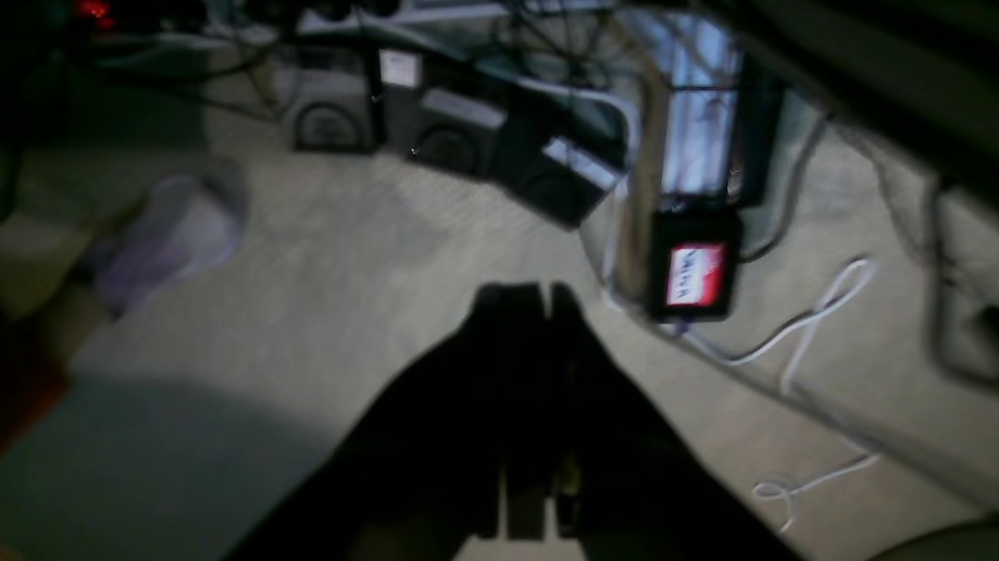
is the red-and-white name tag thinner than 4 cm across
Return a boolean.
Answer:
False
